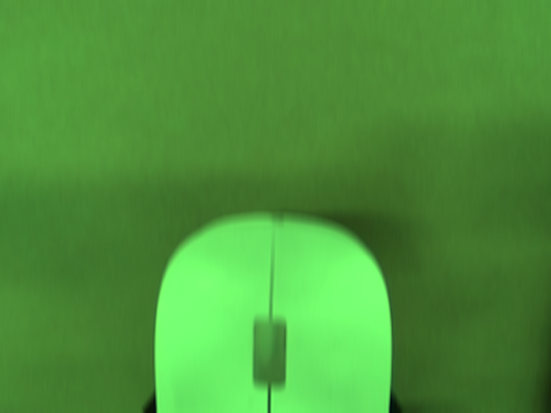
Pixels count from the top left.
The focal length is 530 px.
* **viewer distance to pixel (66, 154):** 15.0 centimeters
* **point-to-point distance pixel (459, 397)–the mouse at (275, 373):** 5.8 centimeters
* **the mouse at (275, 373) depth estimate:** 12.1 centimeters
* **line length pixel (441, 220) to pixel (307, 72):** 5.2 centimeters
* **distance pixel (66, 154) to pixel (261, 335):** 7.5 centimeters
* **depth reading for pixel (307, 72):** 13.8 centimeters
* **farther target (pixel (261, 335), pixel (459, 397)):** Pixel (459, 397)
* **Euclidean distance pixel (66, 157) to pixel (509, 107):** 11.8 centimeters
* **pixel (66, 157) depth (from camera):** 15.0 centimeters
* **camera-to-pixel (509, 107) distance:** 13.3 centimeters
